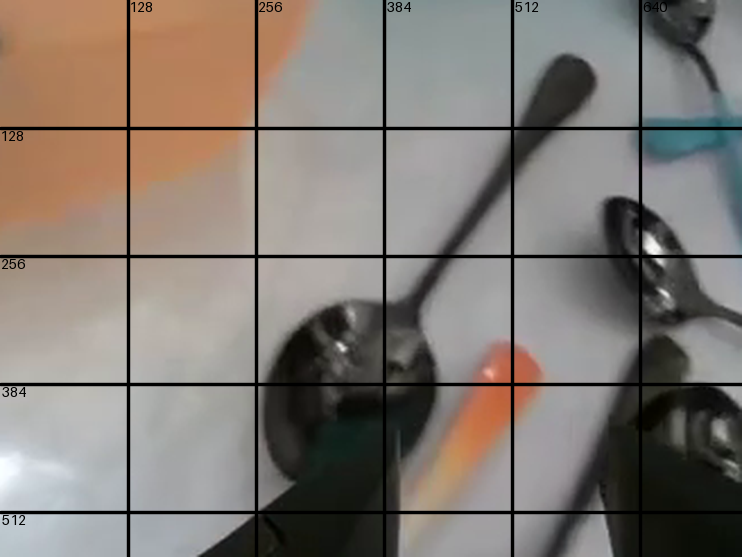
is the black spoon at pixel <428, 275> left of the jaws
yes
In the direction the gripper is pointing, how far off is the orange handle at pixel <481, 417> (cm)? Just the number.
9.1
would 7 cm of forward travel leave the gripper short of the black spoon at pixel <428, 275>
yes
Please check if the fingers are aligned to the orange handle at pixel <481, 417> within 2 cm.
no
